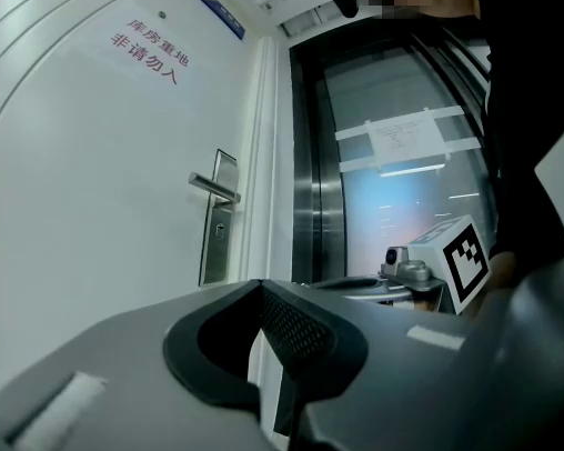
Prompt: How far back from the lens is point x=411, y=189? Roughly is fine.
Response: 24 inches

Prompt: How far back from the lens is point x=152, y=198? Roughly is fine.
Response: 10 inches

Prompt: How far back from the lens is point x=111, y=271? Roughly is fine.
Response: 7 inches

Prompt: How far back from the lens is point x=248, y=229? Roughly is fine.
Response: 17 inches

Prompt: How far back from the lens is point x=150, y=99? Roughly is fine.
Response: 8 inches

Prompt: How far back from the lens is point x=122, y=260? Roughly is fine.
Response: 8 inches

